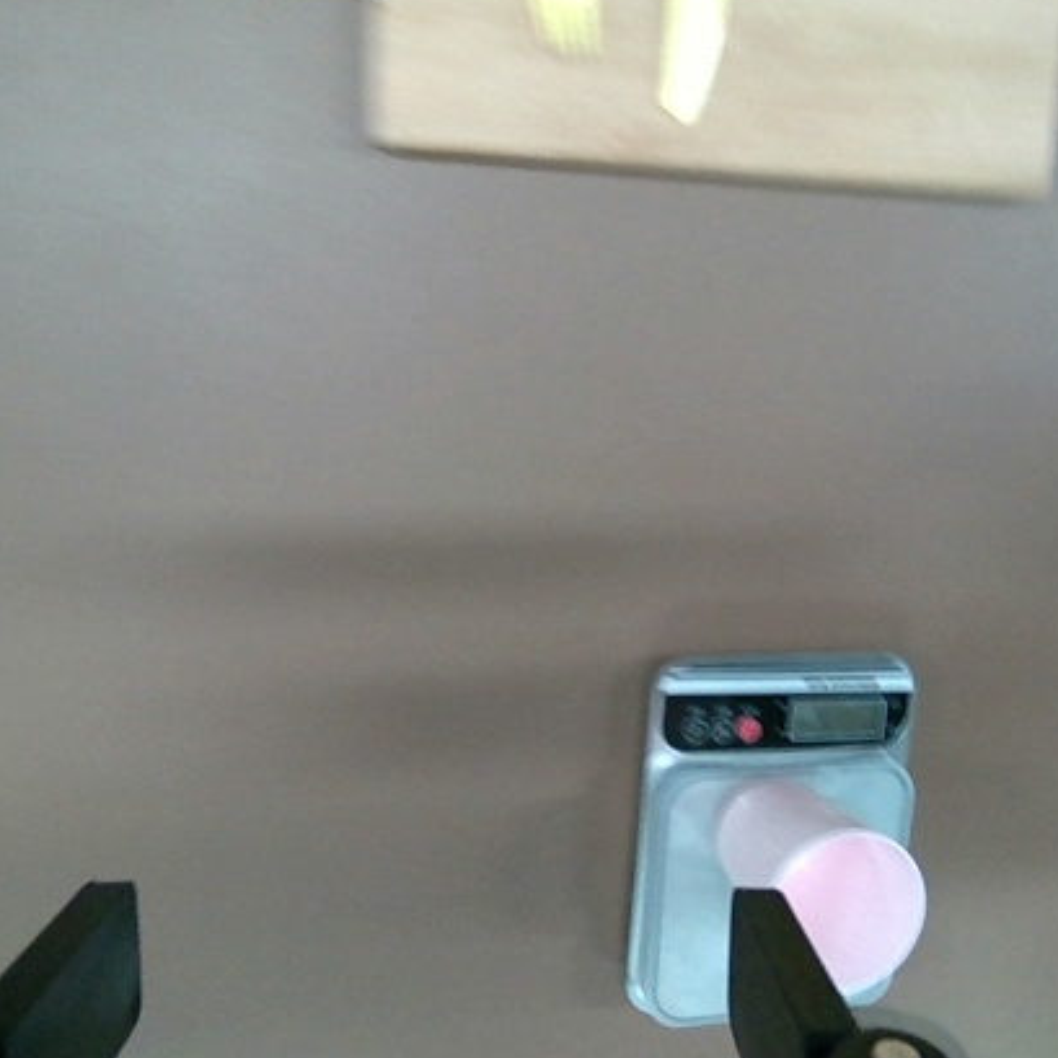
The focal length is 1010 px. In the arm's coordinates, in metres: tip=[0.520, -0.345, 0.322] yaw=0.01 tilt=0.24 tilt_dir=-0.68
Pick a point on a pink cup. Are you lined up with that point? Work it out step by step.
Pink cup: at (852, 883)
Where the gripper would land: (352, 503)
Gap right in the picture ≈ 0.203 m
Gap up in the picture ≈ -0.157 m
Picture right, in the arm's axes = (cos(yaw), sin(yaw)) = (cos(0.01), sin(0.01)) = (1.000, 0.010)
Picture up, in the arm's axes = (-sin(yaw), cos(yaw)) = (-0.010, 1.000)
Move = gap right × picture right + gap up × picture up = 0.203 × (1.000, 0.010) + (-0.157) × (-0.010, 1.000) = (0.205, -0.155) m
Goal = tip + move = (0.520, -0.345) + (0.205, -0.155) = (0.725, -0.500) m
Distance to move = √(0.205² + (-0.155)²) = 0.257 m
Lined up (within 0.02 m)? 0.257 ≥ 0.02, so no
